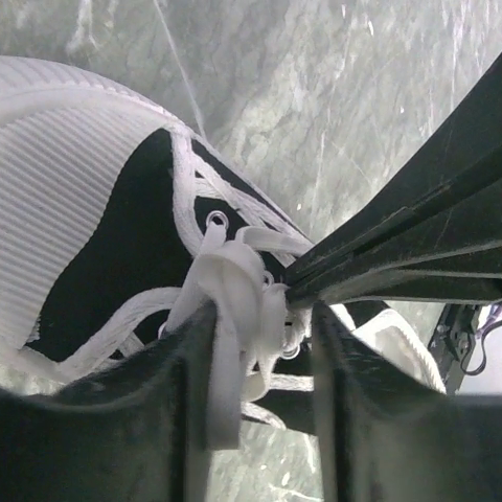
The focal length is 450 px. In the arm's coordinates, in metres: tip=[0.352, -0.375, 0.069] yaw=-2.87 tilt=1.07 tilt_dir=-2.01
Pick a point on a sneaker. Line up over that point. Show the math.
Sneaker: at (45, 237)
Where the gripper would land: (158, 278)
Offset right in the picture ≈ -0.059 m
Offset up in the picture ≈ 0.026 m
Picture right, in the arm's axes = (cos(yaw), sin(yaw)) = (cos(-2.87), sin(-2.87)) = (-0.963, -0.268)
Picture up, in the arm's axes = (-sin(yaw), cos(yaw)) = (0.268, -0.963)
Move = offset right × picture right + offset up × picture up = -0.059 × (-0.963, -0.268) + 0.026 × (0.268, -0.963) = (0.064, -0.009) m
New position = tip + move = (0.352, -0.375) + (0.064, -0.009) = (0.416, -0.384) m
Distance to move = √(0.064² + (-0.009)²) = 0.065 m
Already lined up (within 0.02 m)? 0.065 ≥ 0.02, so no
